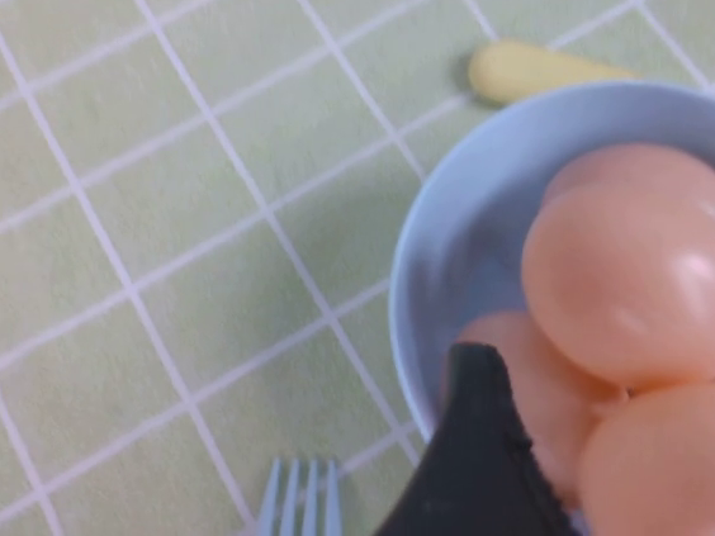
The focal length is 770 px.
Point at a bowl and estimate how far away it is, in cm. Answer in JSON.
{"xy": [458, 256], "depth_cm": 22.6}
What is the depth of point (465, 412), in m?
0.091
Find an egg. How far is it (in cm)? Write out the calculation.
Location: (640, 292)
Endpoints: (604, 377), (670, 201)
Apparent span = √((670 − 604)² + (377 − 201)²) = 188 px
Real span ≈ 4.0 cm
Depth = focal length × real span ÷ apparent span = 770 × 4.0 ÷ 188 = 16.4 cm
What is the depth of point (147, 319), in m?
0.247
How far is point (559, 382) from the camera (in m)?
0.179
